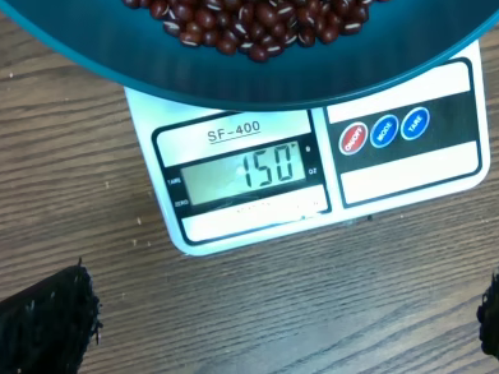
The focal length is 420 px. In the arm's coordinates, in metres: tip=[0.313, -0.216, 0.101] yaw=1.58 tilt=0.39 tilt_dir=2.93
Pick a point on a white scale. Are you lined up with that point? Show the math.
White scale: at (264, 175)
Spot straight below the gripper: (278, 203)
Offset right in the picture: about -0.006 m
Offset up in the picture: about 0.013 m
Picture right, in the arm's axes = (cos(yaw), sin(yaw)) = (cos(1.58), sin(1.58)) = (-0.009, 1.000)
Picture up, in the arm's axes = (-sin(yaw), cos(yaw)) = (-1.000, -0.009)
Move = offset right * picture right + offset up * picture up = -0.006 * (-0.009, 1.000) + 0.013 * (-1.000, -0.009) = (-0.013, -0.006) m
Target = tip + move = (0.313, -0.216) + (-0.013, -0.006) = (0.300, -0.222) m
Length of the move = sqrt((-0.013)^2 + (-0.006)^2) = 0.014 m
Lined up (within 0.02 m)? 0.014 < 0.02, so yes
